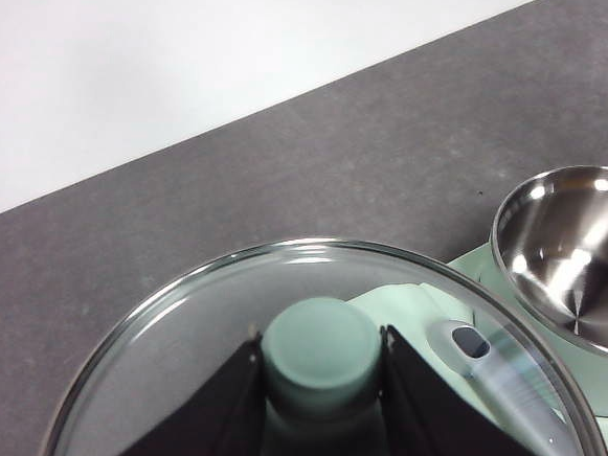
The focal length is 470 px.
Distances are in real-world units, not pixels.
distance the spot at (x=200, y=419) to the spot at (x=468, y=215): 47.0 cm.
the spot at (x=446, y=23) camera depth: 72.4 cm.
the spot at (x=291, y=286) distance to camera: 18.4 cm.
range to the spot at (x=446, y=317): 17.6 cm.
distance from camera to the spot at (x=468, y=215): 50.7 cm.
nearer the camera, the spot at (x=200, y=419) or the spot at (x=518, y=60): The spot at (x=200, y=419).
the spot at (x=291, y=286) / the spot at (x=518, y=60) distance: 63.8 cm.
